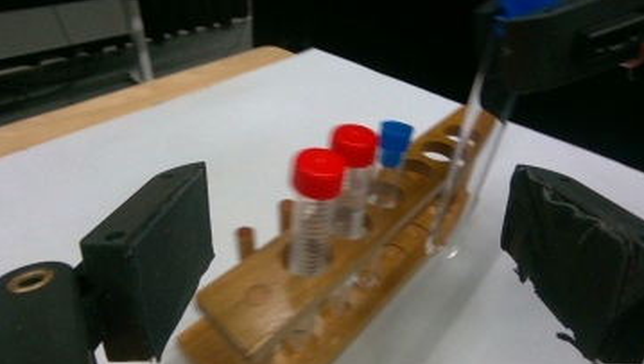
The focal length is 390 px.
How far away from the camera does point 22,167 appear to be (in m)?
0.336

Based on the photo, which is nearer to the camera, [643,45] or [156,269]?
[156,269]

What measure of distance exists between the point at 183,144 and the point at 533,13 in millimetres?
332

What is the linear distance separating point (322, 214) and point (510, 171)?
29.6 cm

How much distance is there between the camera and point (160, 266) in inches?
2.88

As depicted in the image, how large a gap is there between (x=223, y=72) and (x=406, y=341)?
0.453m

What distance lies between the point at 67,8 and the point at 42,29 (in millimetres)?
124

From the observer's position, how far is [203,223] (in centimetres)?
9.2

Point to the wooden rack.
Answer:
(336,309)

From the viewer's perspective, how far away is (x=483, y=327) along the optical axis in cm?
24.7

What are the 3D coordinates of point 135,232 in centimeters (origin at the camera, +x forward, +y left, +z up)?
(6.7, 3.2, -0.9)

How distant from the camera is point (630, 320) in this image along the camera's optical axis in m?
0.068

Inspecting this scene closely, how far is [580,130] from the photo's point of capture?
771mm

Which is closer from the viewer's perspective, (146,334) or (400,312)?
(146,334)

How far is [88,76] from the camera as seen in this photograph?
1823mm

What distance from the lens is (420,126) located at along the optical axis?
0.439 m

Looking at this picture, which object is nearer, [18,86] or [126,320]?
[126,320]

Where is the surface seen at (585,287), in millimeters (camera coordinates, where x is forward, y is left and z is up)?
(73, -50, -20)
